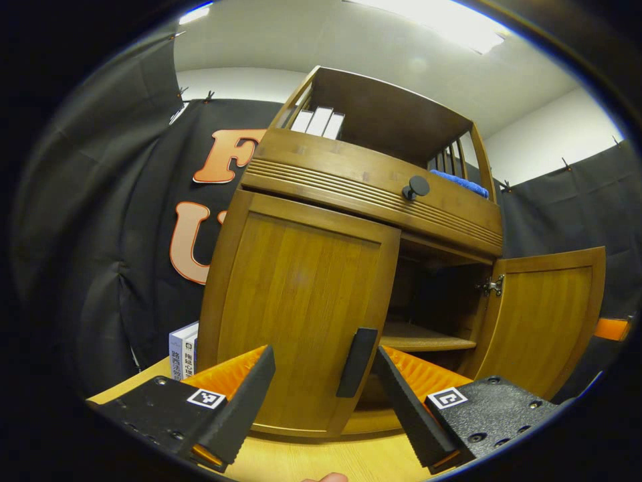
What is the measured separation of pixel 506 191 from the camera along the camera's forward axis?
3.038 ft

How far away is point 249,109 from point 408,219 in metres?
0.943

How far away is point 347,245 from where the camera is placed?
1.035 ft

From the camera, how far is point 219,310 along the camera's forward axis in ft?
0.880

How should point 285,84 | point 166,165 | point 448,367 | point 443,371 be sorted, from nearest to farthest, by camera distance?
1. point 443,371
2. point 448,367
3. point 166,165
4. point 285,84

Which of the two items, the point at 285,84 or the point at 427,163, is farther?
the point at 285,84

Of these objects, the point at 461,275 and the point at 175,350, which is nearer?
the point at 175,350

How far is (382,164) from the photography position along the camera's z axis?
354 mm

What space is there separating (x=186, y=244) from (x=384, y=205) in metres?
0.692

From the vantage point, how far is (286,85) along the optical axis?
1475 mm

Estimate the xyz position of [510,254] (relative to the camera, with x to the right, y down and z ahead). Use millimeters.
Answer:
(1013, 75, 809)

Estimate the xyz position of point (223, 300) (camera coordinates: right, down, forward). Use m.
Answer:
(-0.141, 0.095, 0.272)

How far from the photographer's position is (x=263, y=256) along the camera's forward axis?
29.5cm

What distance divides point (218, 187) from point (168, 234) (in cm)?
28.9

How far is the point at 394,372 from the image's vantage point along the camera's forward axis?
102 mm

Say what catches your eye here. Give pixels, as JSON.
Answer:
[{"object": "white ceiling", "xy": [383, 47]}]

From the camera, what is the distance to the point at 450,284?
1.630 ft

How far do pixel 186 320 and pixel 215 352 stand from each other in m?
0.567
